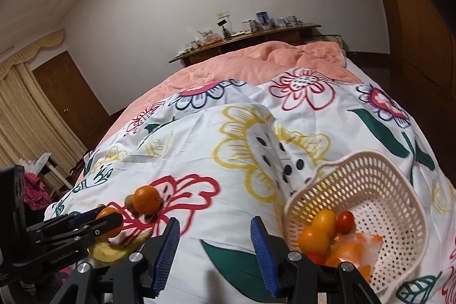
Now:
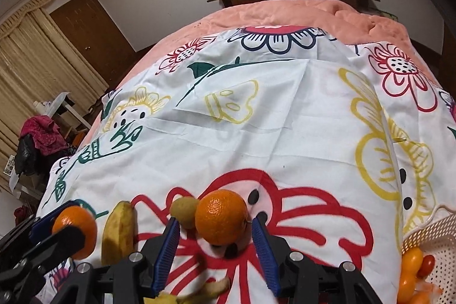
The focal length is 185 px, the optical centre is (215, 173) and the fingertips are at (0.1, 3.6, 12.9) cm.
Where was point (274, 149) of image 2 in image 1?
[175, 163]
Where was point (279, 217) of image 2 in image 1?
[174, 193]
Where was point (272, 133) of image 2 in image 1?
[176, 156]
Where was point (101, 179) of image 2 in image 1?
[88, 198]
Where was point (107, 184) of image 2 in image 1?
[92, 200]
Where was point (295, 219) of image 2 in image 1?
[180, 191]
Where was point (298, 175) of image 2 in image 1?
[184, 171]
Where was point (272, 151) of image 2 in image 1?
[174, 164]
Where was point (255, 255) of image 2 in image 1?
[164, 215]
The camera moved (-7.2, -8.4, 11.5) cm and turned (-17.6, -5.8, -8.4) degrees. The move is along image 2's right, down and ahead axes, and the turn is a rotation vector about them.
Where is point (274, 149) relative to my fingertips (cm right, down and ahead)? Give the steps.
Match in image 1: (175, 163)
Lens distortion: small
Corrected for the turn = (175, 163) rotated by (17.6, 5.8, 8.4) degrees = (199, 99)
Shift in x = 199 − 274 = -75 px
Pixels from centre = 199 − 215 = -16 px
Depth = (focal length × move right − pixels from centre × move ahead) ÷ shift = (185 × (-7.2) − (-16) × 11.5) ÷ (-75) = (-1332 − (-184)) ÷ (-75) = -1148 ÷ (-75) = 15.3 cm
Right of the camera ≈ 5.1 cm
Down from the camera ≈ -2.1 cm
Offset = (right, down, depth) − fingertips = (5.1, -2.1, 15.3) − (0.1, 3.6, 12.9) = (5.0, -5.7, 2.4) cm
Would closing now pinch that exact spot? no
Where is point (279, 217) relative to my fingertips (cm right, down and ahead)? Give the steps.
Match in image 1: (174, 193)
Lens distortion: small
Corrected for the turn = (174, 193) rotated by (17.6, 5.8, 8.4) degrees = (195, 131)
Shift in y = 131 − 217 = -86 px
Pixels from centre = 131 − 173 = -42 px
Depth = (focal length × move down − pixels from centre × move ahead) ÷ shift = (185 × (-8.4) − (-42) × 11.5) ÷ (-86) = (-1554 − (-483)) ÷ (-86) = -1071 ÷ (-86) = 12.5 cm
Right of the camera ≈ 4.6 cm
Down from the camera ≈ 3.1 cm
Offset = (right, down, depth) − fingertips = (4.6, 3.1, 12.5) − (0.1, 3.6, 12.9) = (4.5, -0.5, -0.4) cm
Would closing now pinch that exact spot? maybe
